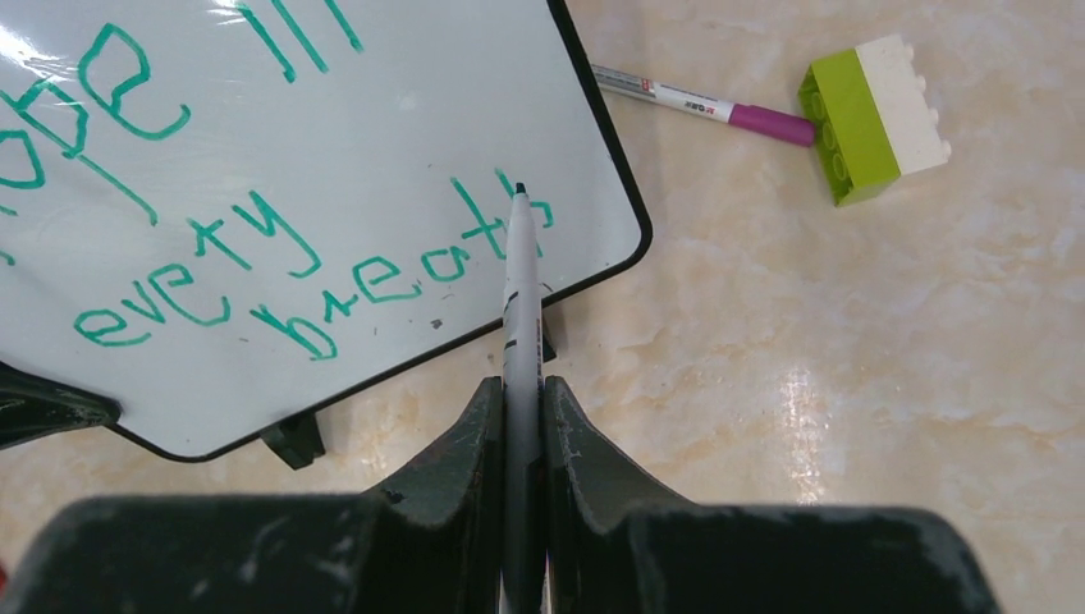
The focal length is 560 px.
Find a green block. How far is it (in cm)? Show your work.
Location: (852, 147)
Edges: (820, 59), (871, 195)
Size in the image = sqrt((871 - 820)^2 + (195 - 59)^2) = 145 px
Real size ≈ 6.7 cm
Depth = focal length * real size / size in the image = 560 * 6.7 / 145 = 25.9 cm
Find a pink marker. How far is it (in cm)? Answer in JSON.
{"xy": [763, 120], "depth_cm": 27.7}
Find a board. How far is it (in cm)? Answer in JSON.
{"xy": [269, 152], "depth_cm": 21.3}
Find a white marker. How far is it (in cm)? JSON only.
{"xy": [525, 555], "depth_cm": 9.2}
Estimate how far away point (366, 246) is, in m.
0.25
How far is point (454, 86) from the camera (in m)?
0.21
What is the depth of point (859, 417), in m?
0.26
